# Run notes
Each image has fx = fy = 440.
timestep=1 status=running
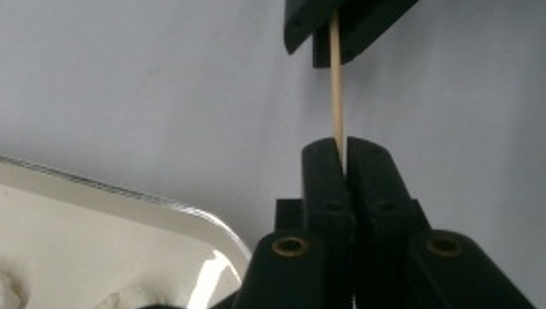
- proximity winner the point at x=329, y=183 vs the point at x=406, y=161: the point at x=329, y=183
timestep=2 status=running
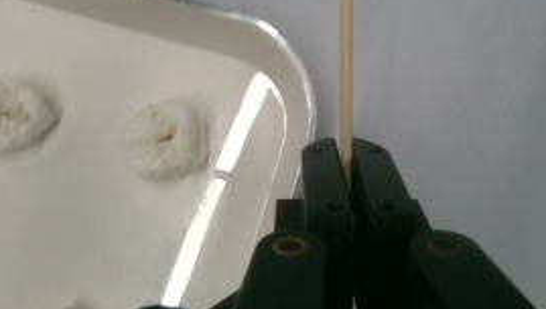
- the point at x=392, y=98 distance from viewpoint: 13.3 cm
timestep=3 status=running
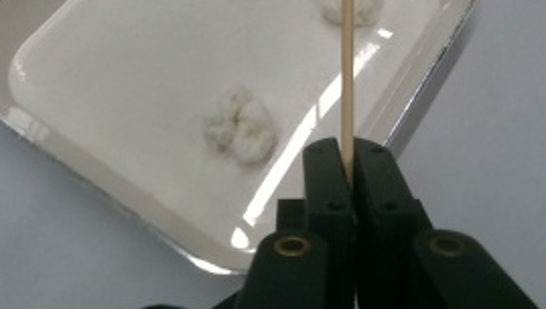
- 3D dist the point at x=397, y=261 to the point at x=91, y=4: 16.5 cm
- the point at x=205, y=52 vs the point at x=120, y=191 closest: the point at x=120, y=191
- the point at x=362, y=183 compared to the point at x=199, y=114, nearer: the point at x=362, y=183
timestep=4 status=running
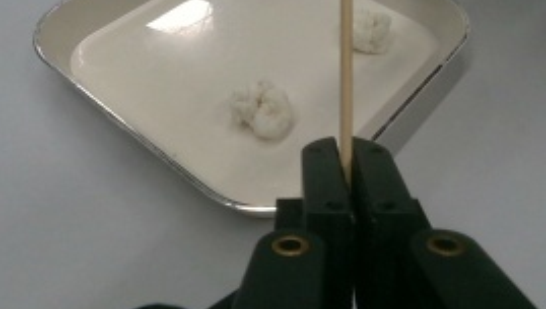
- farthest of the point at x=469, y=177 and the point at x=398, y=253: the point at x=469, y=177
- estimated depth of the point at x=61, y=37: 19.8 cm
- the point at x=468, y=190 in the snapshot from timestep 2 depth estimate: 12.8 cm
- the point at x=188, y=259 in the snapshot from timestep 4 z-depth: 14.8 cm
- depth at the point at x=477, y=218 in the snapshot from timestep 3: 14.4 cm
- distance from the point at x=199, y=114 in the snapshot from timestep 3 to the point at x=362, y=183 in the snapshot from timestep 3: 9.2 cm
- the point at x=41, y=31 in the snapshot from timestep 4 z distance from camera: 18.8 cm
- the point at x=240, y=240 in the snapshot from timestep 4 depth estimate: 15.2 cm
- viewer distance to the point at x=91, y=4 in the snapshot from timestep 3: 18.3 cm
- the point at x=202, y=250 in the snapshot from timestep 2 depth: 13.3 cm
